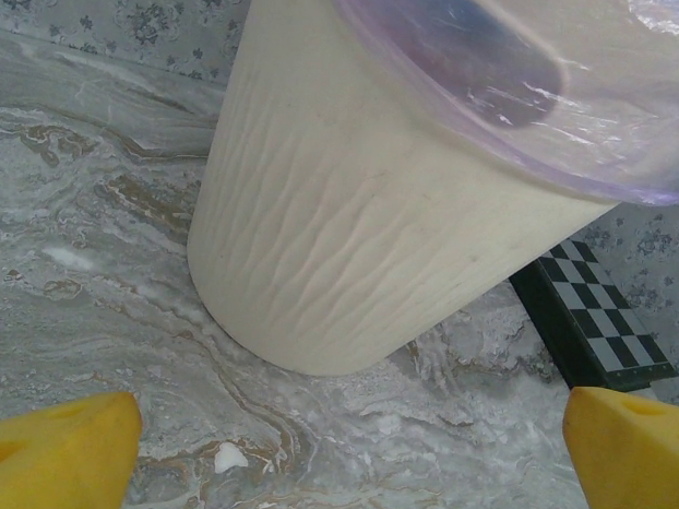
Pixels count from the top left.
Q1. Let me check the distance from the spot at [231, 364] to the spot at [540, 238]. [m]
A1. 0.226 metres

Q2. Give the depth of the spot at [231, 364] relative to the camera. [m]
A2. 0.315 metres

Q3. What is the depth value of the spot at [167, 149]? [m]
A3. 0.414 metres

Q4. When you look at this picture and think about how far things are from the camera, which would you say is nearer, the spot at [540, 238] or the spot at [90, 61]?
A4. The spot at [540, 238]

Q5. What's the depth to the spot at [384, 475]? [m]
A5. 0.320 metres

